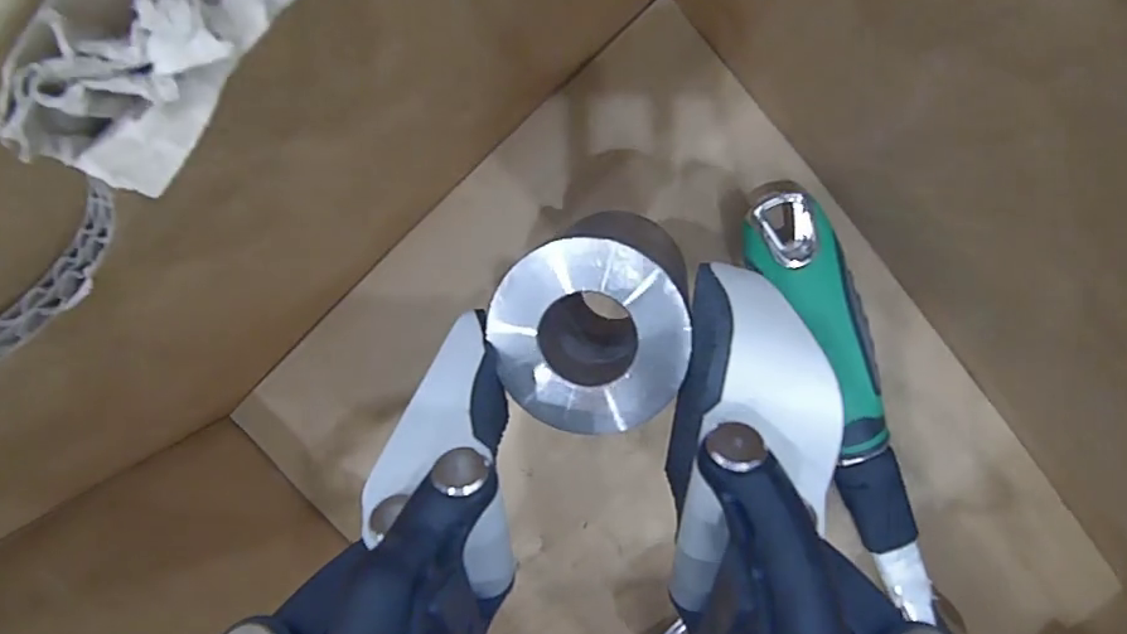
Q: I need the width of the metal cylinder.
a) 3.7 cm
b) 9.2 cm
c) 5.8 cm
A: a
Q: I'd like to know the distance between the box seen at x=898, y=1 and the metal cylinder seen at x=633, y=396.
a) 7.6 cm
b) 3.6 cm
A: a
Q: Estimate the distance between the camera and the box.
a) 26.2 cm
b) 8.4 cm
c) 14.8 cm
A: b
